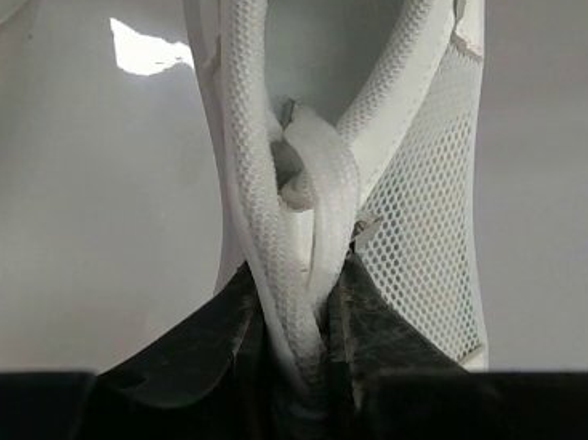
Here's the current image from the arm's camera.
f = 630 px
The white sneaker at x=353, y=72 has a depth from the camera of 13.6 cm.
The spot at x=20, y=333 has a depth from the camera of 24.9 cm.
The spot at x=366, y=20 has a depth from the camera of 13.6 cm.
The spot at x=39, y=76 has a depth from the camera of 23.1 cm.
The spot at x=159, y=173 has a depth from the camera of 26.6 cm.
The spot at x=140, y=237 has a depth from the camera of 26.6 cm.
